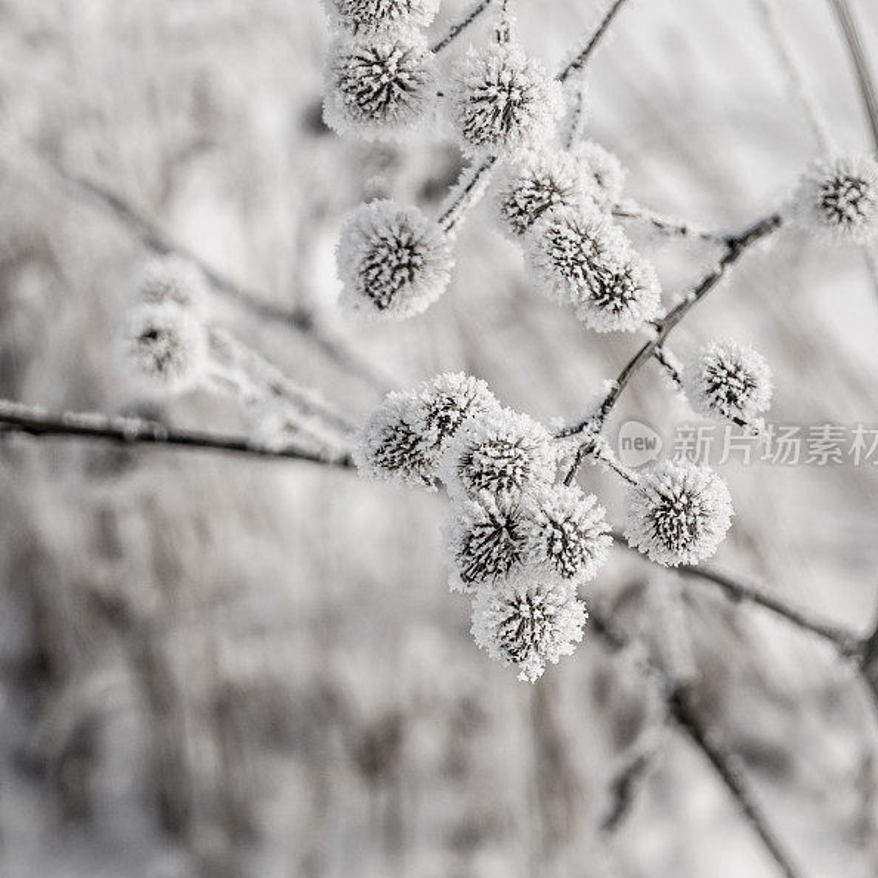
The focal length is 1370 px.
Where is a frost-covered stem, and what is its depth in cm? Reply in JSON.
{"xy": [226, 284], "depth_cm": 43.9}
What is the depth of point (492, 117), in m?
0.258
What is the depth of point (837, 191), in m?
0.286
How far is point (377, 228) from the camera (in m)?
0.269
